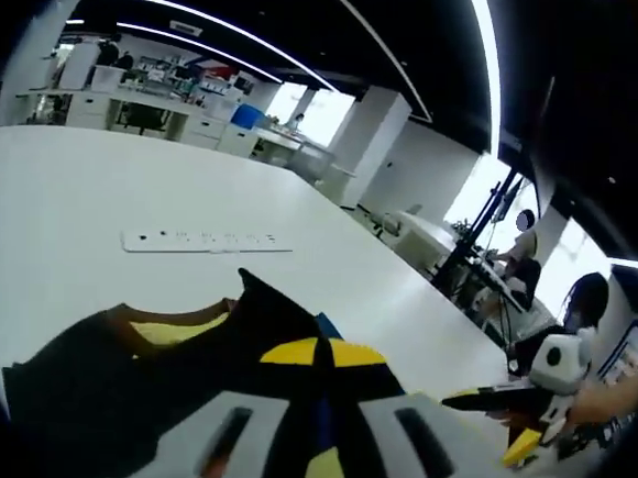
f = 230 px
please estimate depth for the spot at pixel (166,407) 11 centimeters
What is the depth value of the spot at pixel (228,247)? 34 centimeters
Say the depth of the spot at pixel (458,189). 424 centimeters
